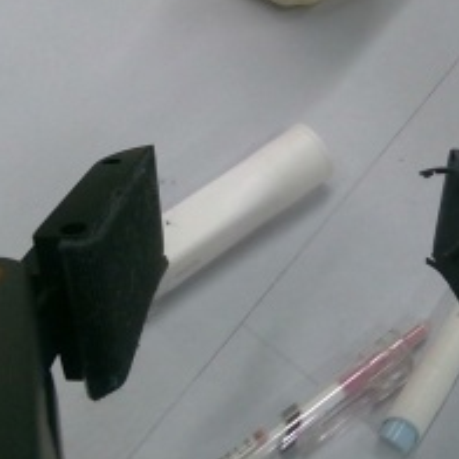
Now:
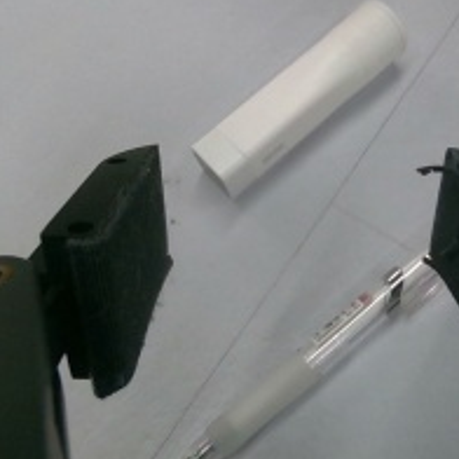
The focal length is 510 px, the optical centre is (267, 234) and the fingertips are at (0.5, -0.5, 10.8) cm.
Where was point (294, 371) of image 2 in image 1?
out of view
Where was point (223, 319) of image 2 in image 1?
[113, 442]
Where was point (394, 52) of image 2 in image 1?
[321, 176]
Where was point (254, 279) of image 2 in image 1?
[151, 400]
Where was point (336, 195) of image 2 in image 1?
[247, 315]
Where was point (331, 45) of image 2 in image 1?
[256, 165]
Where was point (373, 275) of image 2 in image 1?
[273, 408]
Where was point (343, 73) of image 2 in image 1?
[266, 193]
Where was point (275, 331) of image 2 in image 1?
out of view
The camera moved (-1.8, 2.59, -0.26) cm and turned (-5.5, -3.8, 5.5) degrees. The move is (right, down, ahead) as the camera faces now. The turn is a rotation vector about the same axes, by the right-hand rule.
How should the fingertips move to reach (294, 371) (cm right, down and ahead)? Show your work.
Match in image 1: out of view, so can't triangulate
Depth ≈ 16.2 cm
Right of the camera = (x − centre x) × depth / focal length = (294 − 267) × 16.2 / 510 = 0.9 cm
Down from the camera = (y − centre y) × depth / focal length = (371 − 234) × 16.2 / 510 = 4.4 cm
Offset = (right, down, depth) − fingertips = (0.9, 4.4, 16.2) − (0.5, -0.5, 10.8) = (0.4, 4.9, 5.4) cm
If I closed now, would that point be between the fingertips? no
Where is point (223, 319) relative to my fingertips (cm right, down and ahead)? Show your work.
Match in image 1: (113, 442)
Lens distortion: small
Corrected for the turn = (113, 442) rotated by (5.5, 3.8, -5.5) degrees = (171, 395)
Disparity in y = 395 − 319 = 76 px
Pixels from centre = 395 − 234 = 161 px
Depth = (focal length × move down − pixels from centre × move ahead) / disparity = (510 × 2.59 − 161 × (-0.26)) / 76 = (1320.9 − (-41.86)) / 76 = 1362.76 / 76 = 17.9 cm
Right of the camera = (x − centre x) × depth / focal length = (223 − 267) × 17.9 / 510 = -1.5 cm
Down from the camera = (y − centre y) × depth / focal length = (319 − 234) × 17.9 / 510 = 3.0 cm
Offset = (right, down, depth) − fingertips = (-1.5, 3.0, 17.9) − (0.5, -0.5, 10.8) = (-2.0, 3.5, 7.1) cm
If I closed now, would that point be between the fingertips? no
